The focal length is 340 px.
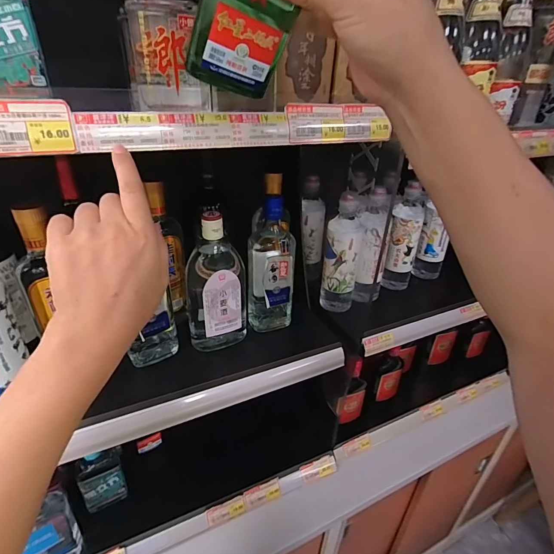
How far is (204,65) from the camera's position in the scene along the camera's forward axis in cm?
23.2

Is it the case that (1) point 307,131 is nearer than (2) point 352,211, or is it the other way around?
(1) point 307,131

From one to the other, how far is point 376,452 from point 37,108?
0.898 meters

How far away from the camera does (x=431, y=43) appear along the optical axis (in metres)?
0.189

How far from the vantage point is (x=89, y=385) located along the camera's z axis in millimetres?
240

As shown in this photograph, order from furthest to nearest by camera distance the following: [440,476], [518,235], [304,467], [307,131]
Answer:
[440,476], [304,467], [307,131], [518,235]

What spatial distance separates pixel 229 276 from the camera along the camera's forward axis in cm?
50.2

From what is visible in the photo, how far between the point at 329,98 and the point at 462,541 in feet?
6.025

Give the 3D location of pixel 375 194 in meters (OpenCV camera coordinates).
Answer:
(0.178, -0.152, 0.620)

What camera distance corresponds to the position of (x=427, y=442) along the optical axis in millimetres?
848

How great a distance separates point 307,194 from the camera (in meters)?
0.699

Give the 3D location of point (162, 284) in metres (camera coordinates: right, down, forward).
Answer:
(-0.095, 0.006, 0.282)

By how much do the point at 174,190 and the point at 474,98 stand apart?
430 mm

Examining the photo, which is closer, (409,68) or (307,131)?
(409,68)

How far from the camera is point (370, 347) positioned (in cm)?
60.8

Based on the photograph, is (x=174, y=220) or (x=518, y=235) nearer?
(x=518, y=235)

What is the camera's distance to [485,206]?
0.230 m

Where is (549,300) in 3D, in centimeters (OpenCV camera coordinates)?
(19.1, 1.6, 24.2)

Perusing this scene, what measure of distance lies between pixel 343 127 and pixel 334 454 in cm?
66.9

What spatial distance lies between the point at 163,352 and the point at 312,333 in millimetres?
260

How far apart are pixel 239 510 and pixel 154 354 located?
0.351 m

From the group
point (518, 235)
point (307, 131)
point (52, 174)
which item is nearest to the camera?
point (518, 235)

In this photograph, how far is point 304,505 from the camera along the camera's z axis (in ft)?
2.509
